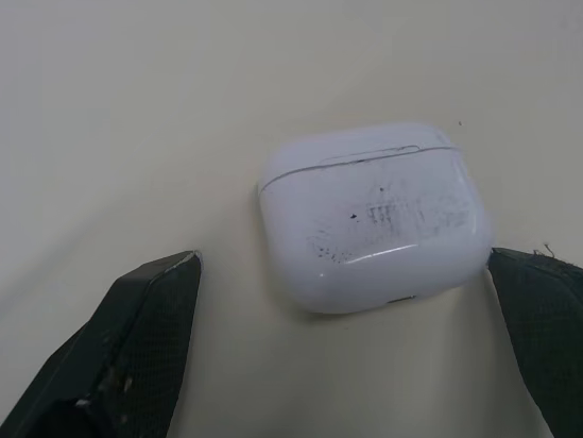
Prompt: Does the earbud case stretch wider than 2 cm? True or false?
Response: True.

Prompt: What's the z-distance of the earbud case from the camera?
Response: 8.5 cm.

